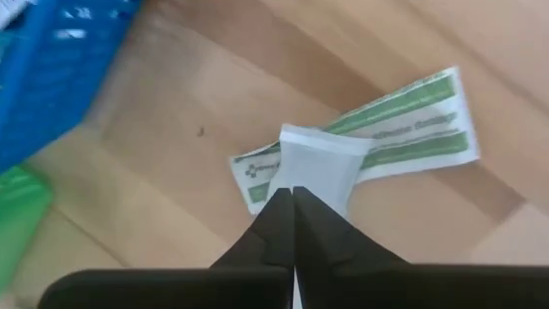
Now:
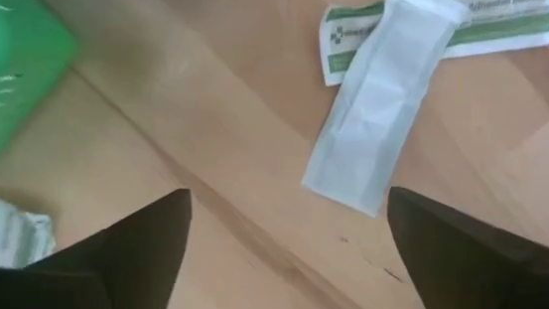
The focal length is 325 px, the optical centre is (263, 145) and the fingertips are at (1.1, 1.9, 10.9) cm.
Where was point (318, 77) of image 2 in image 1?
[243, 206]
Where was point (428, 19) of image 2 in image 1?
[326, 155]
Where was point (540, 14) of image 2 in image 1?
[448, 136]
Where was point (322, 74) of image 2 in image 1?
[245, 203]
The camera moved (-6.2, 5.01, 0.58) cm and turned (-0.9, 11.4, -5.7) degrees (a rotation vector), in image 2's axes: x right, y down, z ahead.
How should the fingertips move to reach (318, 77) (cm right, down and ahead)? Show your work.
Same point in image 1: (243, 206)
Lens distortion: small
Corrected for the turn = (243, 206) rotated by (0.9, -11.4, 5.7) degrees = (171, 197)
Parallax in x = 171 - 318 = -147 px
Pixels from centre = 171 - 263 = -92 px
Depth = (focal length * move right - pixels from centre * move ahead) / parallax = (325 * (-6.2) - (-92) * 0.58) / (-147) = (-2015 - (-53.36)) / (-147) = -1961.64 / (-147) = 13.3 cm
Right of the camera = (x - centre x) * depth / focal length = (318 - 263) * 13.3 / 325 = 2.3 cm
Down from the camera = (y - centre y) * depth / focal length = (77 - 145) * 13.3 / 325 = -2.8 cm
From the fingertips = (right, down, depth) - fingertips = (2.3, -2.8, 13.3) - (1.1, 1.9, 10.9) = (1.2, -4.7, 2.4) cm
Would the fingertips close on that exact spot? no
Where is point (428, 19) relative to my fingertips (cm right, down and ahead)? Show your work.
Same point in image 1: (326, 155)
Lens distortion: small
Corrected for the turn = (326, 155) rotated by (0.9, -11.4, 5.7) degrees = (260, 153)
Parallax in x = 260 - 428 = -168 px
Pixels from centre = 260 - 263 = -3 px
Depth = (focal length * move right - pixels from centre * move ahead) / parallax = (325 * (-6.2) - (-3) * 0.58) / (-168) = (-2015 - (-1.74)) / (-168) = -2013.26 / (-168) = 12.0 cm
Right of the camera = (x - centre x) * depth / focal length = (428 - 263) * 12.0 / 325 = 6.1 cm
Down from the camera = (y - centre y) * depth / focal length = (19 - 145) * 12.0 / 325 = -4.7 cm
From the fingertips = (right, down, depth) - fingertips = (6.1, -4.7, 12.0) - (1.1, 1.9, 10.9) = (5.0, -6.6, 1.1) cm
Would the fingertips close on that exact spot? no
